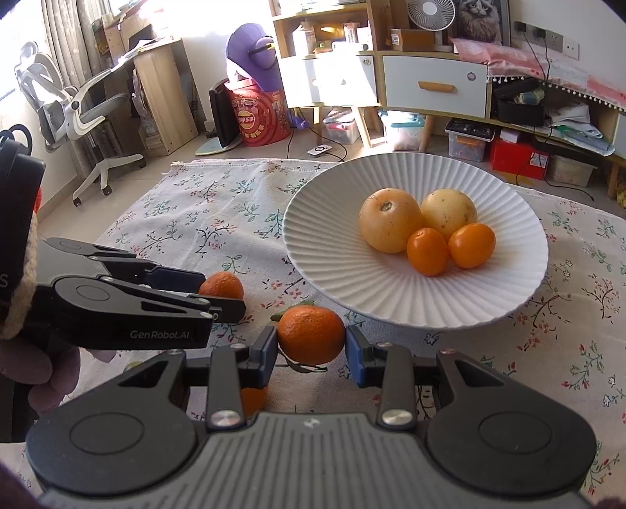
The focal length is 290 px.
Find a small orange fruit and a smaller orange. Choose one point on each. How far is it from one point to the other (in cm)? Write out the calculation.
Small orange fruit: pixel (472, 242), depth ≈ 17.8 cm
Smaller orange: pixel (220, 283), depth ≈ 21.1 cm
Offset in the image plane ≈ 18.1 cm
Depth offset = 21.1 - 17.8 = 3.3 cm
Total distance = √(offset in the image plane² + depth offset²) = √(18.1² + 3.3²) = 18.4 cm
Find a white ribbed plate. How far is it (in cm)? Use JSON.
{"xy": [376, 285], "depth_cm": 18.9}
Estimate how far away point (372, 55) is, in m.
0.782
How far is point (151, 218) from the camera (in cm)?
34.8
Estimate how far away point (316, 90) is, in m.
0.970
